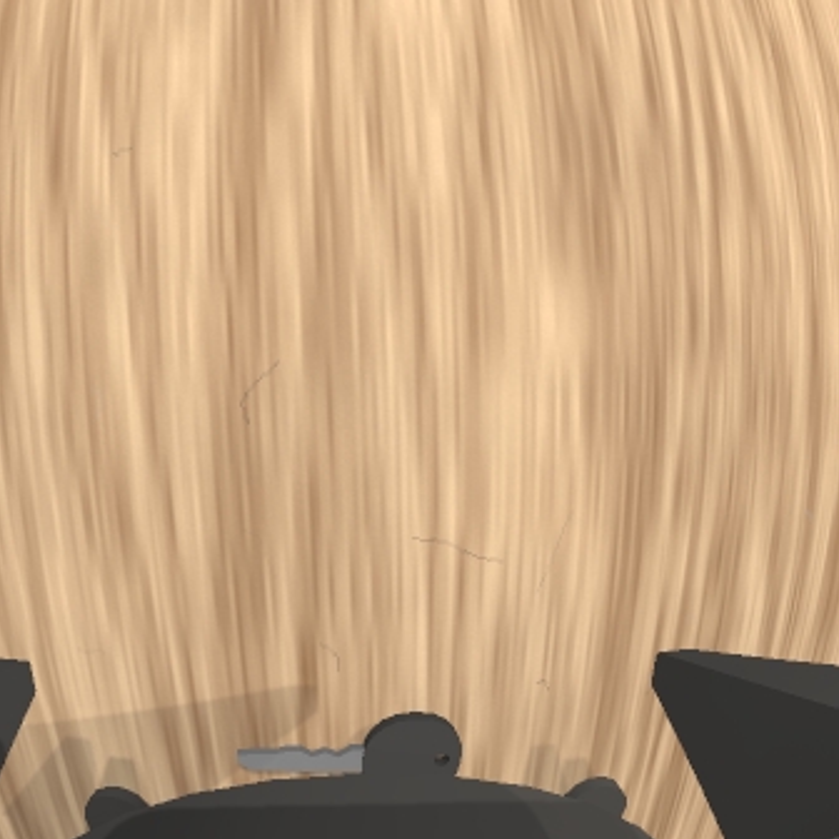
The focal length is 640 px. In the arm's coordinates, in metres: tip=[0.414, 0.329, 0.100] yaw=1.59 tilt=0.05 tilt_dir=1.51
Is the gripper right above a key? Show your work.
Key: pixel (378, 750)
Spot straight below the gripper: (332, 591)
Error right in the image ≈ 0.011 m
Error up in the image ≈ -0.042 m
Image right, in the arm's axes = (cos(yaw), sin(yaw)) = (cos(1.59), sin(1.59)) = (-0.019, 1.000)
Image up, in the arm's axes = (-sin(yaw), cos(yaw)) = (-1.000, -0.019)
Move = error right × image right + error up × image up = 0.011 × (-0.019, 1.000) + (-0.042) × (-1.000, -0.019) = (0.042, 0.012) m
Target = tip + move = (0.414, 0.329) + (0.042, 0.012) = (0.456, 0.341) m
Distance to move = √(0.042² + 0.012²) = 0.044 m
Lined up (within 0.02 m)? 0.044 ≥ 0.02, so no
